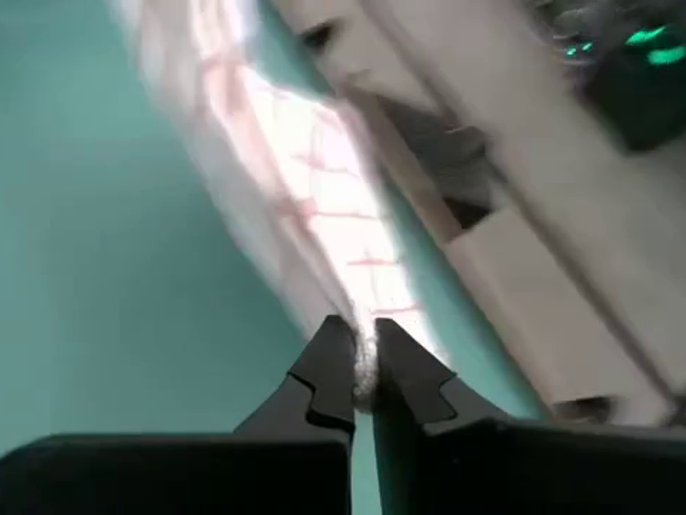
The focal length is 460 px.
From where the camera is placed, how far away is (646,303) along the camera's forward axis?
211.8 centimetres

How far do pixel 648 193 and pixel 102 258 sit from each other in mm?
2761

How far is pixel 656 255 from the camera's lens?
230.2cm

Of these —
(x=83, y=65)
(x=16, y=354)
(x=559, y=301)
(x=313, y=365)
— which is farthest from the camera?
(x=559, y=301)

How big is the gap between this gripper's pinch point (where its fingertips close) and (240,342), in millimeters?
380

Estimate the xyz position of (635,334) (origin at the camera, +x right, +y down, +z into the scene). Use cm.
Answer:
(120.5, 31.7, 200.5)

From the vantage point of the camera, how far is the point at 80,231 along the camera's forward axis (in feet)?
1.462

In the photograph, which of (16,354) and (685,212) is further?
(685,212)

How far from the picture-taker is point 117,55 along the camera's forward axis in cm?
55.2

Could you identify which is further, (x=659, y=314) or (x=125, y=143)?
(x=659, y=314)

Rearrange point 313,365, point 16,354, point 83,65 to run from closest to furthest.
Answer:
point 313,365
point 16,354
point 83,65

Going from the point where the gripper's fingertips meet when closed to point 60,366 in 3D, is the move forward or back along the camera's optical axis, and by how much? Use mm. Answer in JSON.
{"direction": "forward", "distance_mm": 279}

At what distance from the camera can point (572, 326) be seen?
74.00 inches

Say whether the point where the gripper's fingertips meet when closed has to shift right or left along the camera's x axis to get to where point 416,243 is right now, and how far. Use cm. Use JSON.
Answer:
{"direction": "right", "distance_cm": 9.3}

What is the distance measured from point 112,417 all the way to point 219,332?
12.4 cm

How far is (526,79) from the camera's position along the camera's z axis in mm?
2535

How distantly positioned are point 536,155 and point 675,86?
0.921 metres

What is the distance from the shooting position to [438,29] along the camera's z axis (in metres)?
2.409

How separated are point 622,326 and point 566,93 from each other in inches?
52.94

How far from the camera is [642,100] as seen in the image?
8.576ft

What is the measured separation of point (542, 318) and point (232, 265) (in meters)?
1.615

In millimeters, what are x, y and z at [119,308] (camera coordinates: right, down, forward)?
(-217, 49, 430)

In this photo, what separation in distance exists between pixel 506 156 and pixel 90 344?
6.888 ft

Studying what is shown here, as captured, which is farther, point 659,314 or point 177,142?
point 659,314

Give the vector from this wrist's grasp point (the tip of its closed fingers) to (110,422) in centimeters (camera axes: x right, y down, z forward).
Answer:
(-20.5, 12.6, 27.7)

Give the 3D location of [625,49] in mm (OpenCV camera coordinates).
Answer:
(1533, -1136, 2642)

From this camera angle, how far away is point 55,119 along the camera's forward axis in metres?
0.483
